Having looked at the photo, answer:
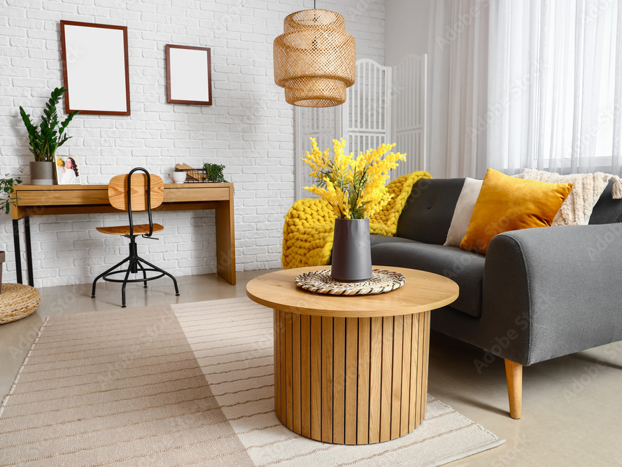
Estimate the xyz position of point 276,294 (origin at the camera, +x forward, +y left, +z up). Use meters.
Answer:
(1.31, 0.10, -0.17)

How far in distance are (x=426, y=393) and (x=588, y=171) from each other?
5.86 ft

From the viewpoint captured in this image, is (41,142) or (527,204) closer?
(527,204)

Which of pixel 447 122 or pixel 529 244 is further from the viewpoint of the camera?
pixel 447 122

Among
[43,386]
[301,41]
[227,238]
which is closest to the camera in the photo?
[43,386]

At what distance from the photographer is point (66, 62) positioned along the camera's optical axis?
3.36 m

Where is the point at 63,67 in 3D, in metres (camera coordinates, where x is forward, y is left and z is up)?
(3.36, 1.82, 1.22)

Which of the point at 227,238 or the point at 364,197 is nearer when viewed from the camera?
the point at 364,197

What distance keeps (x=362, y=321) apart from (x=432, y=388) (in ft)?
2.02

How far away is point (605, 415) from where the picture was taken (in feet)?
4.77

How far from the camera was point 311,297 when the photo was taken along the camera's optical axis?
1274 millimetres

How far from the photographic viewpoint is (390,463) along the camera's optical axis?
47.6 inches

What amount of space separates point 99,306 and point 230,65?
2.19m

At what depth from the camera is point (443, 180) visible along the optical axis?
272 centimetres

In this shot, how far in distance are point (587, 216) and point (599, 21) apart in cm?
130

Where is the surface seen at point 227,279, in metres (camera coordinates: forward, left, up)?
(3.62, 0.67, -0.37)

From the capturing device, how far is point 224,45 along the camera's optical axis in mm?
3791

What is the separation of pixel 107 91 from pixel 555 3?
122 inches

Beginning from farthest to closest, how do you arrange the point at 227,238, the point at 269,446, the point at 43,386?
the point at 227,238 → the point at 43,386 → the point at 269,446

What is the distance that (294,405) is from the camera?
1.36 metres

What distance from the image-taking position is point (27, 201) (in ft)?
9.49

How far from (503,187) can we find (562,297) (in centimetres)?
69

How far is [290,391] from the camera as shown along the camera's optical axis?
136cm
